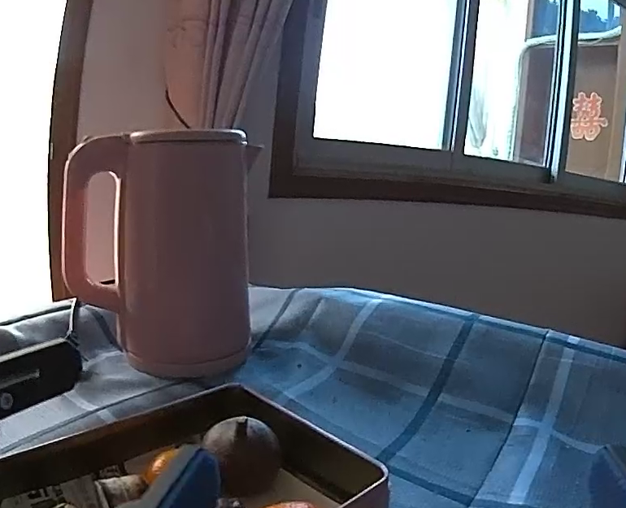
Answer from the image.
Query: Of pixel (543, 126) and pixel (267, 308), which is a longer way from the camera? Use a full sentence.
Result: Comparing pixel (267, 308) and pixel (543, 126), the more distant object is pixel (543, 126).
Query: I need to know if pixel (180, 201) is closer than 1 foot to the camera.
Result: No.
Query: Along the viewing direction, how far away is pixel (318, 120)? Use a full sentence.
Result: Pixel (318, 120) has a depth from the camera of 4.5 feet.
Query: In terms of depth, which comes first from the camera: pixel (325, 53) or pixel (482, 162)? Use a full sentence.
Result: In the comparison between pixel (325, 53) and pixel (482, 162), the closer to the camera is pixel (325, 53).
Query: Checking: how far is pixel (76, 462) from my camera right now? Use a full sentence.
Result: The depth of pixel (76, 462) is 0.9 feet.
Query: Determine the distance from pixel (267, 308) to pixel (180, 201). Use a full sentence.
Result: Measured point to point, pixel (267, 308) and pixel (180, 201) are 0.6 feet apart.
